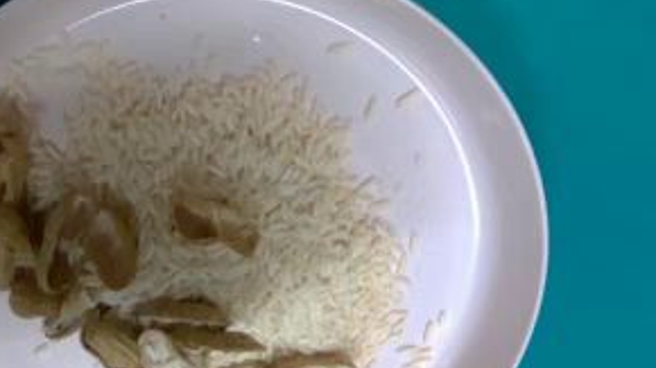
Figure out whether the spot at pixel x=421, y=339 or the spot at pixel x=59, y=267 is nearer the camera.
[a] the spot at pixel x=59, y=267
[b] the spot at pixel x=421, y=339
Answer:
[a]
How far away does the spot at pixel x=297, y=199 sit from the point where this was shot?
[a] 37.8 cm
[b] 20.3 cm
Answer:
[b]
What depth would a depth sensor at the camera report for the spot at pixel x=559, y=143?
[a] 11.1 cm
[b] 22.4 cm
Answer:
[b]
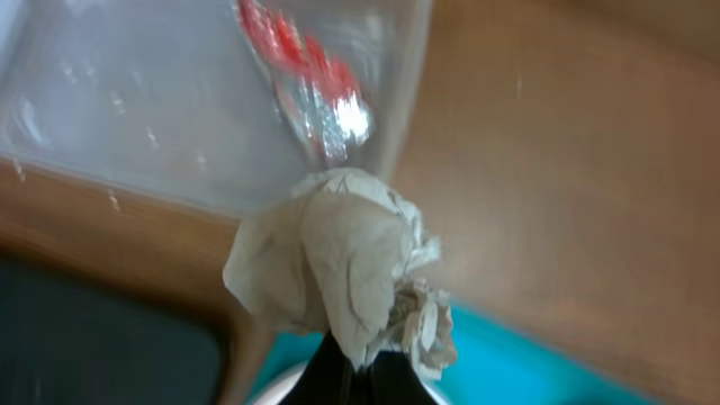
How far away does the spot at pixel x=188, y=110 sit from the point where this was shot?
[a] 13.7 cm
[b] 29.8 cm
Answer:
[b]
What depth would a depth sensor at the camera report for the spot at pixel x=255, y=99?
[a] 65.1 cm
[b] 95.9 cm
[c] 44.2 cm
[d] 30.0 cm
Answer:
[d]
